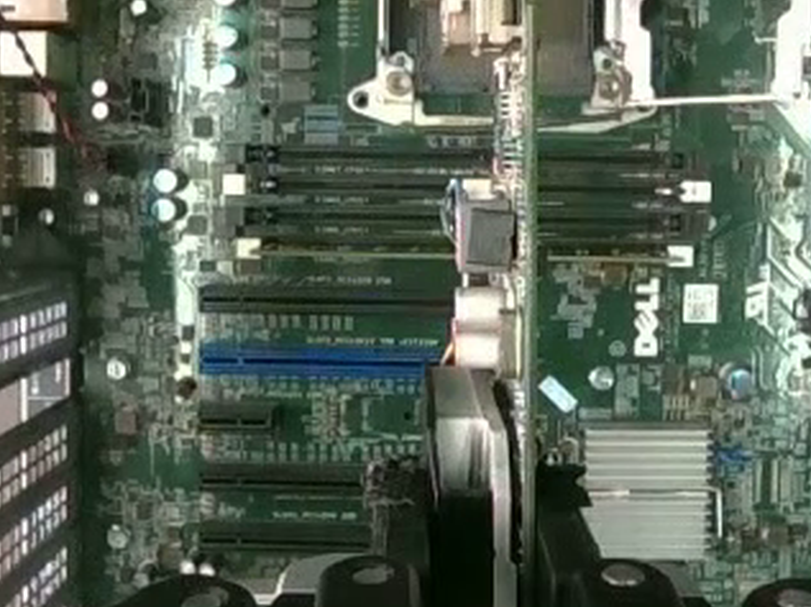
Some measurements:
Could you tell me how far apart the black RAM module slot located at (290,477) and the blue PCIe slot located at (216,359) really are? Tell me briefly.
Close to 0.047 metres.
